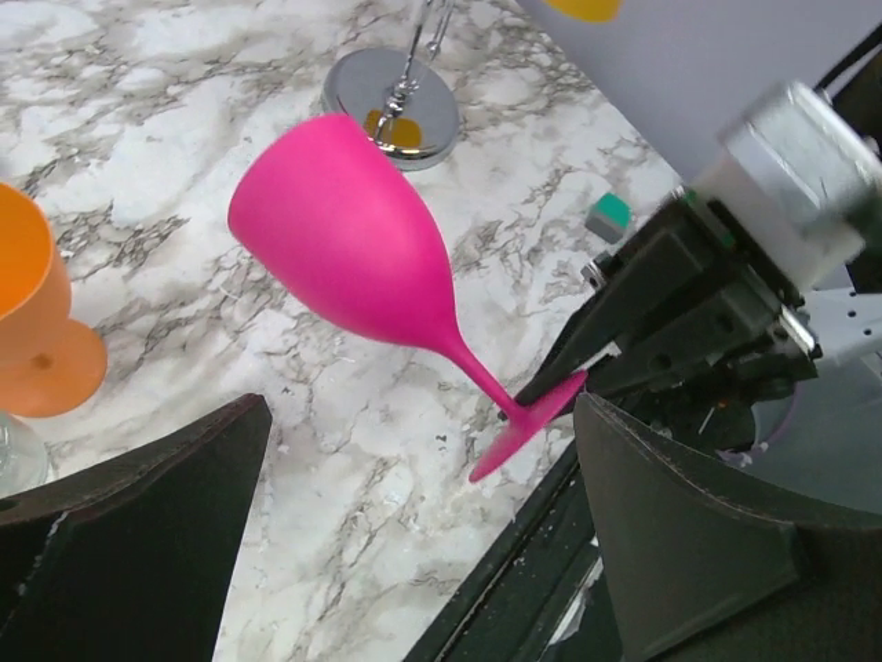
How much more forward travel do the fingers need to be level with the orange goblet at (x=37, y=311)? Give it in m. 0.093
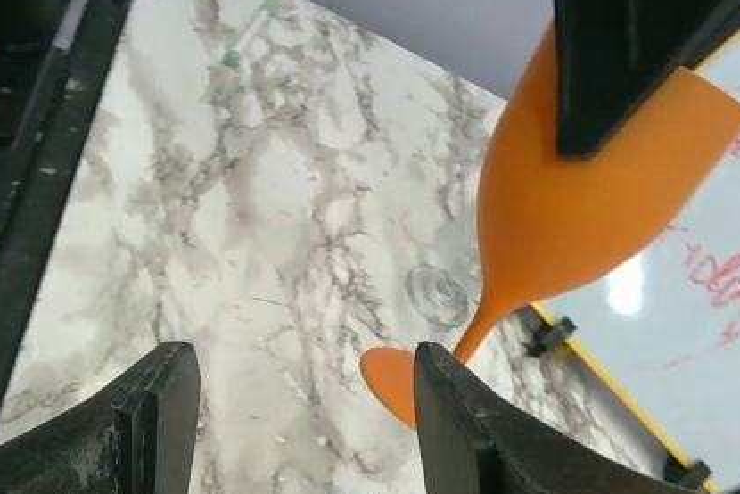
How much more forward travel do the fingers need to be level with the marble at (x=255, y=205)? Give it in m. 0.280
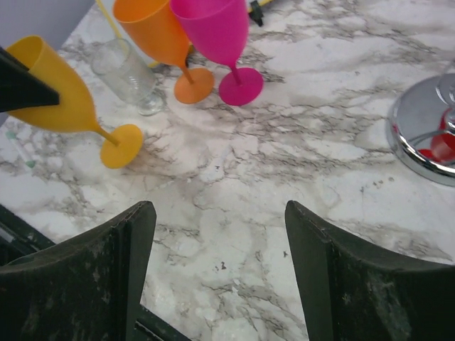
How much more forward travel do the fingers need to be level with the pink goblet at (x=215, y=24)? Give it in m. 0.235
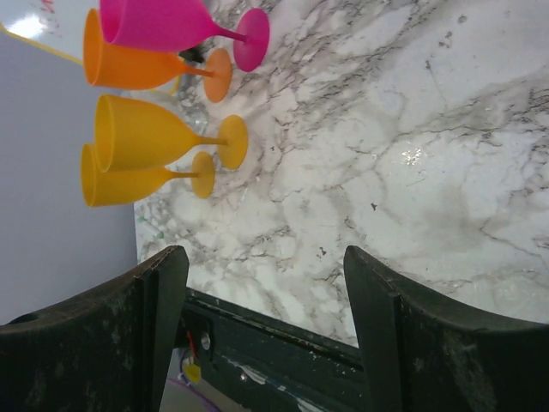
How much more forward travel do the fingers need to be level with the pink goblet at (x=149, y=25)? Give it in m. 0.253
